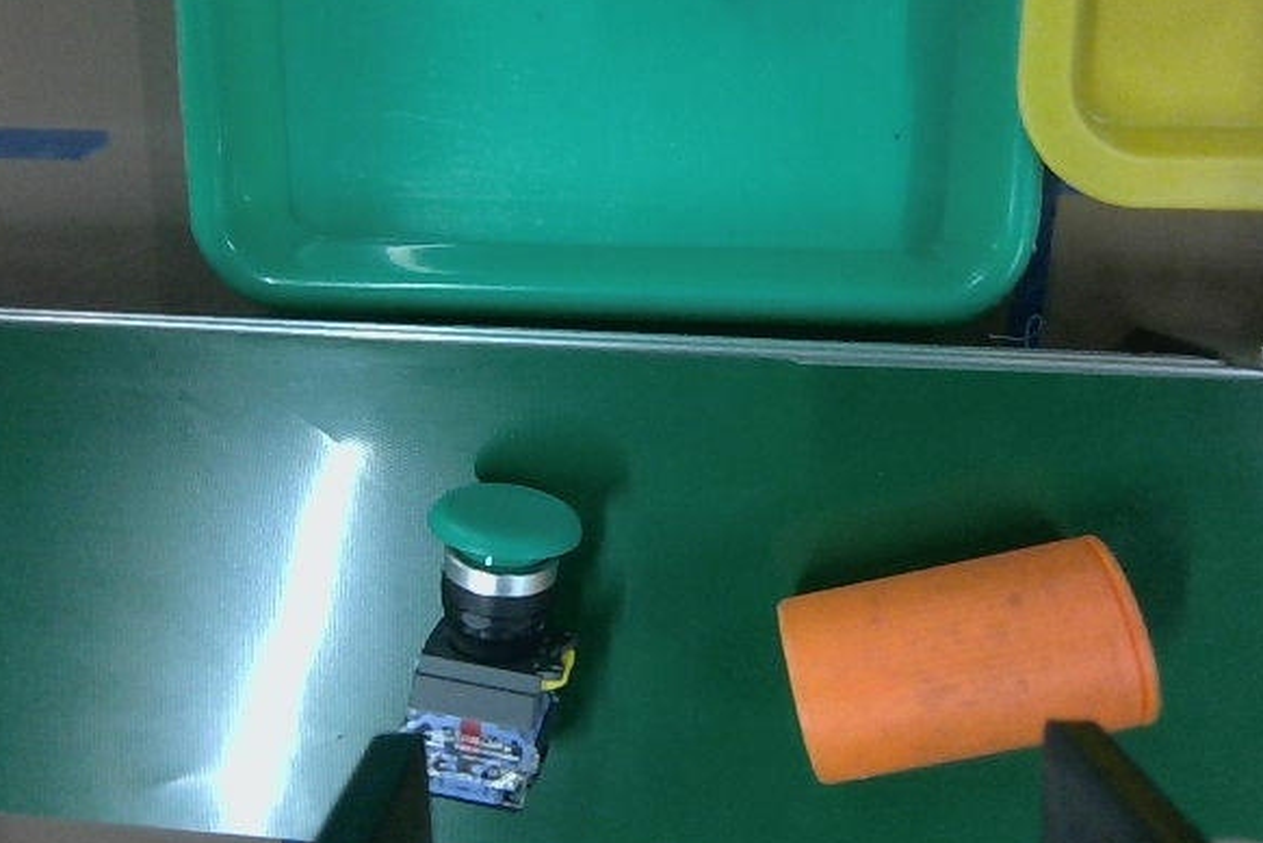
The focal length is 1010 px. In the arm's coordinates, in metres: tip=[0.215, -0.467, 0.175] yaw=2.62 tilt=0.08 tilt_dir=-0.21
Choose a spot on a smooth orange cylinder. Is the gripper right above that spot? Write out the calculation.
Smooth orange cylinder: pixel (936, 666)
Spot straight below the gripper: (730, 547)
Offset right in the image: about 0.047 m
Offset up in the image: about -0.017 m
Image right, in the arm's axes = (cos(yaw), sin(yaw)) = (cos(2.62), sin(2.62)) = (-0.867, 0.498)
Image up, in the arm's axes = (-sin(yaw), cos(yaw)) = (-0.498, -0.867)
Move = offset right * image right + offset up * image up = 0.047 * (-0.867, 0.498) + (-0.017) * (-0.498, -0.867) = (-0.032, 0.038) m
New position = tip + move = (0.215, -0.467) + (-0.032, 0.038) = (0.183, -0.429) m
Distance to move = sqrt((-0.032)^2 + 0.038^2) = 0.050 m
Lined up (within 0.02 m)? 0.050 >= 0.02, so no
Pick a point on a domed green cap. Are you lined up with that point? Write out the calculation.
Domed green cap: pixel (512, 527)
Spot straight below the gripper: (730, 547)
Offset right in the image: about -0.054 m
Offset up in the image: about 0.010 m
Image right, in the arm's axes = (cos(yaw), sin(yaw)) = (cos(2.62), sin(2.62)) = (-0.867, 0.498)
Image up, in the arm's axes = (-sin(yaw), cos(yaw)) = (-0.498, -0.867)
Move = offset right * image right + offset up * image up = -0.054 * (-0.867, 0.498) + 0.010 * (-0.498, -0.867) = (0.042, -0.036) m
New position = tip + move = (0.215, -0.467) + (0.042, -0.036) = (0.257, -0.503) m
Distance to move = sqrt(0.042^2 + (-0.036)^2) = 0.055 m
Lined up (within 0.02 m)? 0.055 >= 0.02, so no
